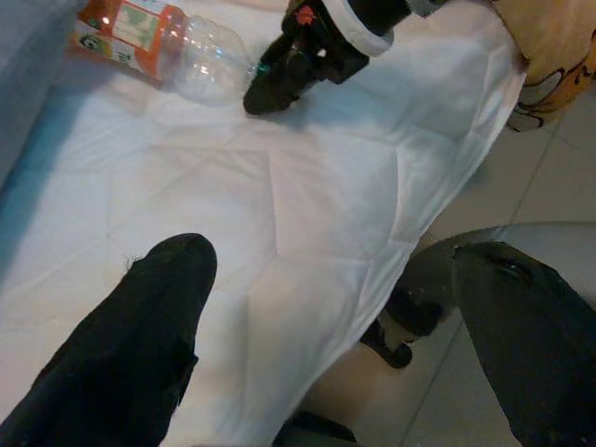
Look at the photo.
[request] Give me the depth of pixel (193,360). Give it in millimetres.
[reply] Depth: 81 millimetres.
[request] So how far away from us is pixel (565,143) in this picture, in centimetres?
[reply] About 104.8 centimetres.
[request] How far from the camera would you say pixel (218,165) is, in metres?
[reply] It's 0.268 metres away.
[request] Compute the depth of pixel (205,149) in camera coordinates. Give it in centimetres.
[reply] 27.0 centimetres, roughly.
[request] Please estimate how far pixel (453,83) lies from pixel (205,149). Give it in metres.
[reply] Roughly 0.235 metres in a straight line.
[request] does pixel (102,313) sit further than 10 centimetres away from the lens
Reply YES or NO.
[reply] NO.
